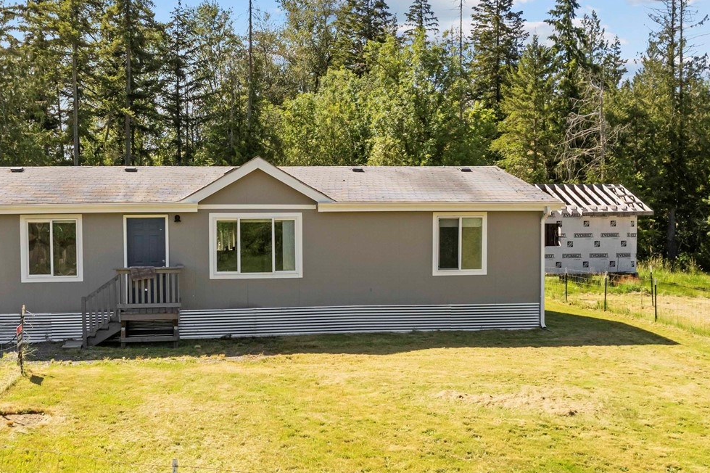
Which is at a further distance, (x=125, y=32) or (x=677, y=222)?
(x=677, y=222)

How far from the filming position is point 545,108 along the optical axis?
3246 centimetres

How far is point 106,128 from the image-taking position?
29.7 metres

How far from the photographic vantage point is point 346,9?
40.8m

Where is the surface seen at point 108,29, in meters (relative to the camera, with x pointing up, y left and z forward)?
(8.95, 10.64, 27.42)

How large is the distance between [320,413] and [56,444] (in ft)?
10.7

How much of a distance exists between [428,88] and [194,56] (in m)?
11.7

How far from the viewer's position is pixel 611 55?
40885 mm

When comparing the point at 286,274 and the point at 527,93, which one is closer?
the point at 286,274

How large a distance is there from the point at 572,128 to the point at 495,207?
19.5 metres

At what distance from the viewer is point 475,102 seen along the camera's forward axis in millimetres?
37140

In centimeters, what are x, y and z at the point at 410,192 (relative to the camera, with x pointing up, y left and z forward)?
(96, -118, 1487)

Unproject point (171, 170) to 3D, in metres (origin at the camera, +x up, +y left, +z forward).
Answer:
(1.60, 4.46, 15.49)

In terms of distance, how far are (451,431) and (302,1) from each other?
39.6 meters

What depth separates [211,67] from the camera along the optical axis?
1333 inches

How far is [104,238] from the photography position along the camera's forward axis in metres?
12.8

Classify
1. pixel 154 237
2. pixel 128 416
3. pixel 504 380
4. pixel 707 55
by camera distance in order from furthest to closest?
pixel 707 55 > pixel 154 237 > pixel 504 380 > pixel 128 416

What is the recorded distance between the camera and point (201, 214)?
13.3 meters

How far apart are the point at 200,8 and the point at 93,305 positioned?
2523 centimetres

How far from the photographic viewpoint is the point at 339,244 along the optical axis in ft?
46.3

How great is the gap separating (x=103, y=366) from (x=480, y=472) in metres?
6.82

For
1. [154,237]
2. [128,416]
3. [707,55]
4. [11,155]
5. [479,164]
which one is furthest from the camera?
[707,55]
